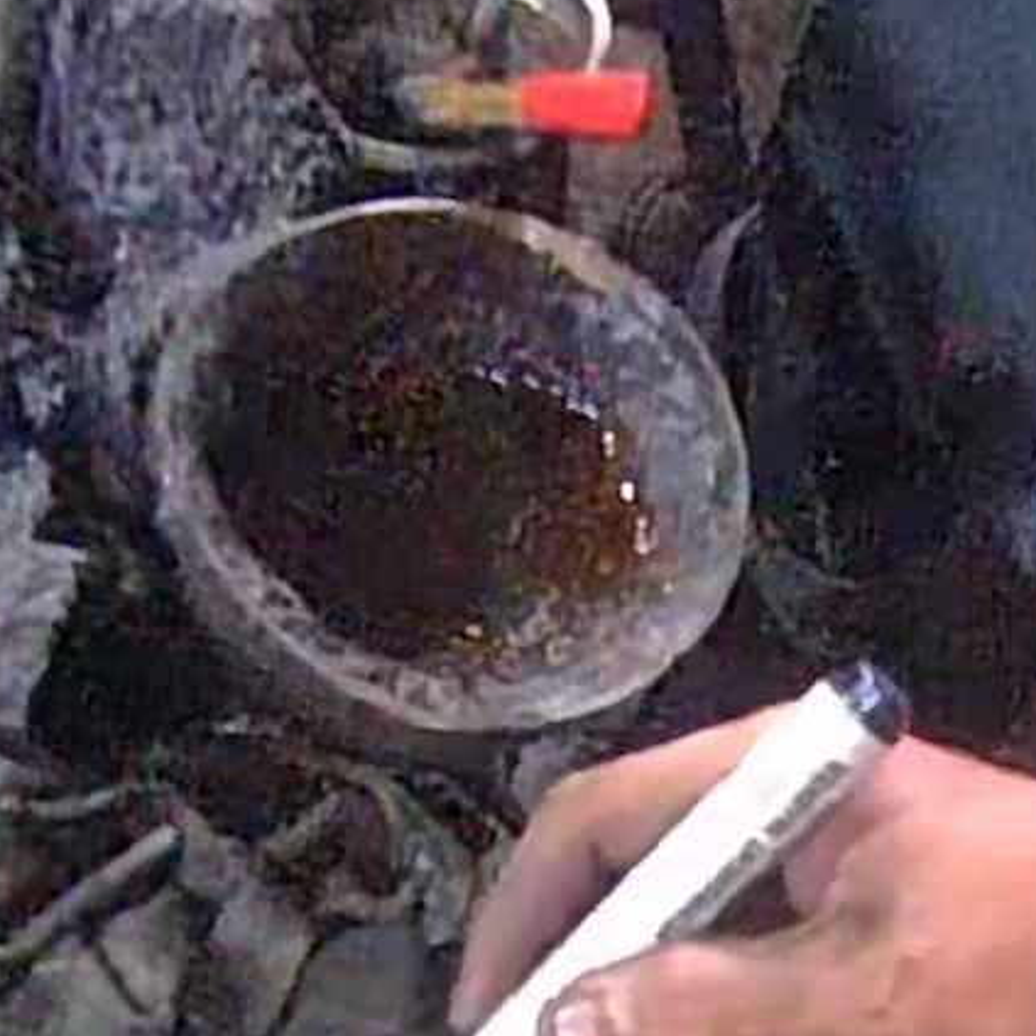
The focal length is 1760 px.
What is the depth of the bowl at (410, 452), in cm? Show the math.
Edge pixels: (145, 478), (750, 482)
Real size ≈ 13.8 cm
Apparent size = √((750 − 145)² + (482 − 478)²) = 605 px
Distance from the camera = focal length × real size / apparent size = 1760 × 13.8 / 605 = 40.1 cm
